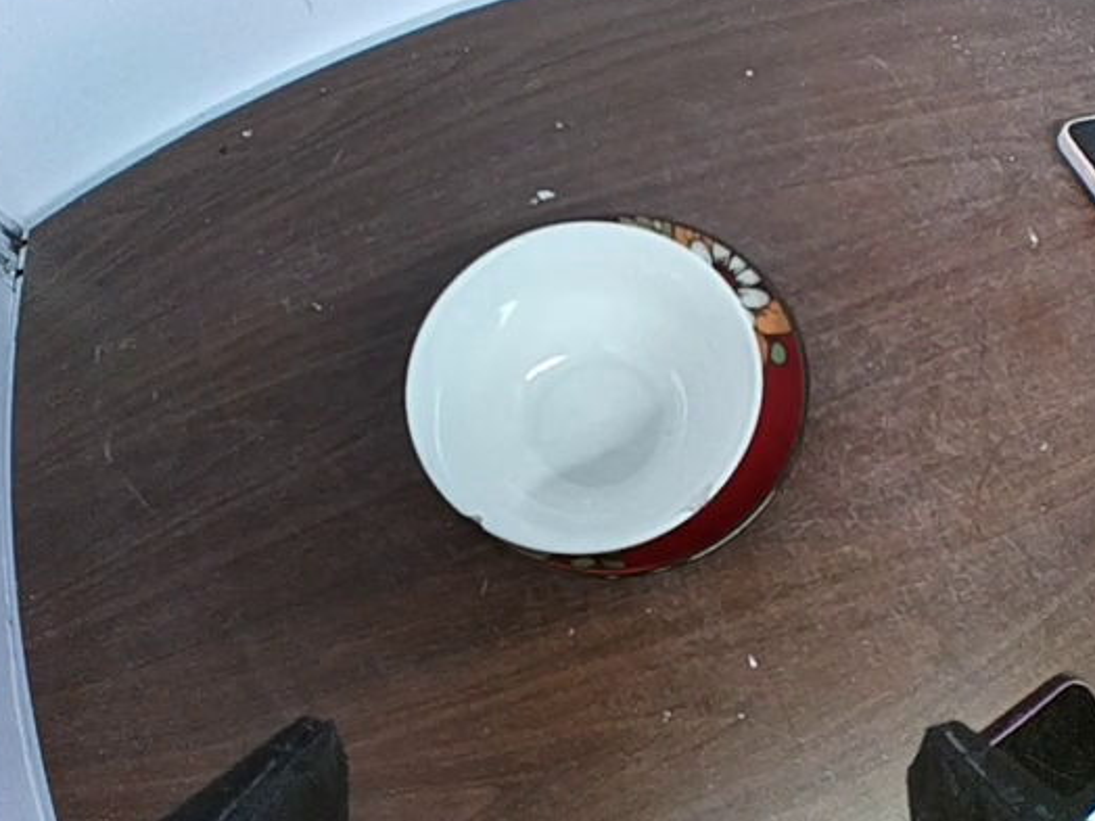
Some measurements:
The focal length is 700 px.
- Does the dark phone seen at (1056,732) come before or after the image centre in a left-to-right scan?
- after
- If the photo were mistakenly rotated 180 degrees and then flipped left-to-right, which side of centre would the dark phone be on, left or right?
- right
